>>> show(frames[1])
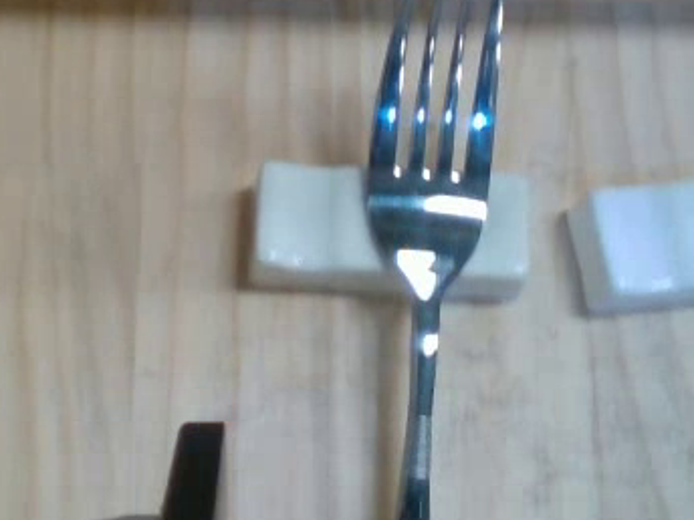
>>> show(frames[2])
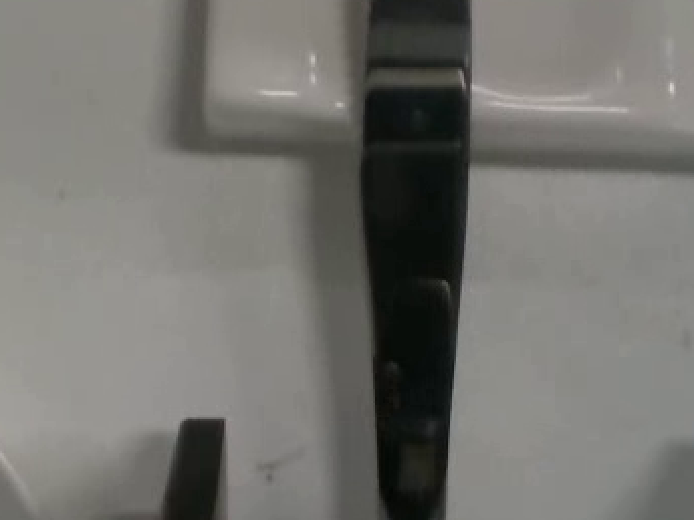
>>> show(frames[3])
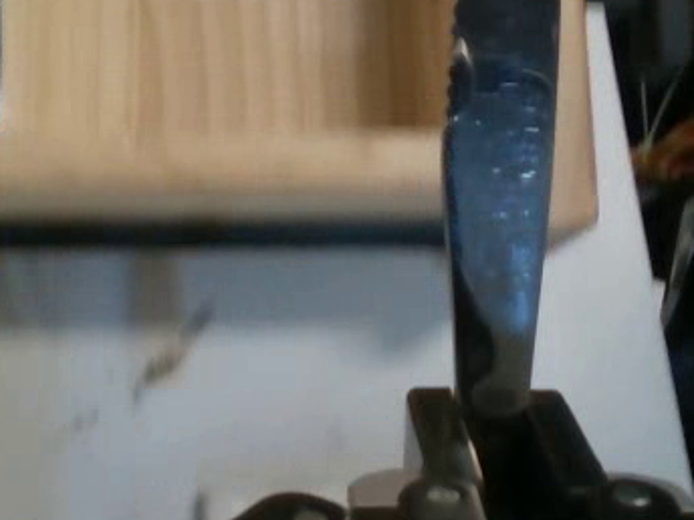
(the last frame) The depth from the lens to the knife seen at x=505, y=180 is 17 centimetres.
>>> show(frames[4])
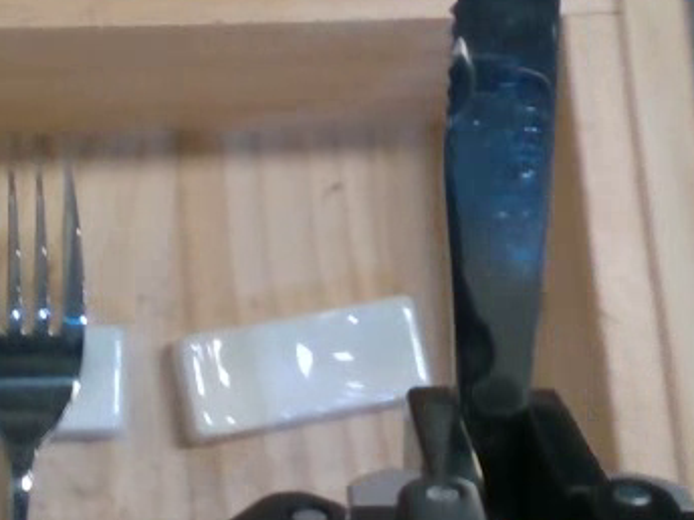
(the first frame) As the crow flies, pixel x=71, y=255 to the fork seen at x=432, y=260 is 10 centimetres.
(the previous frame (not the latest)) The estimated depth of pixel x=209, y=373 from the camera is 42 centimetres.
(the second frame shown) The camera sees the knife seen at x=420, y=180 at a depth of 19 centimetres.
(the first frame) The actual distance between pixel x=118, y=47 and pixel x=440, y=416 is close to 14 centimetres.
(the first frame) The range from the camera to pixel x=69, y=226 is 34 centimetres.
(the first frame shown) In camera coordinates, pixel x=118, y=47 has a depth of 36 centimetres.
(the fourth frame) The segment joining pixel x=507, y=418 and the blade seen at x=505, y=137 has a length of 4 centimetres.
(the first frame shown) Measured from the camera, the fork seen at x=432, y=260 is 33 centimetres away.
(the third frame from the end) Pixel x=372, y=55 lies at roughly 18 centimetres from the camera.
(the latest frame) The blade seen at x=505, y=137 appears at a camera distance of 17 centimetres.
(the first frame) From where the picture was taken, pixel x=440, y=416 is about 33 centimetres away.
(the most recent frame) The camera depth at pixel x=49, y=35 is 31 centimetres.
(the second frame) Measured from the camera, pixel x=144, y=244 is 20 centimetres away.
